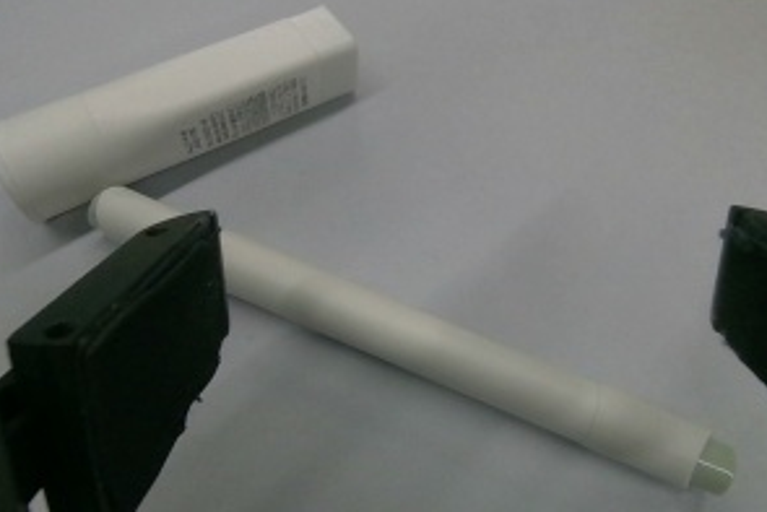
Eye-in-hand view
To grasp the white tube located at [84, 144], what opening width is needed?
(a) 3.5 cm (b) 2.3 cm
(b) 2.3 cm
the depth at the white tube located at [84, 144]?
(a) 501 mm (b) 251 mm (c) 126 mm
(c) 126 mm
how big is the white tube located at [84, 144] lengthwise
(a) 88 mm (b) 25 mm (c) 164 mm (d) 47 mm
(a) 88 mm
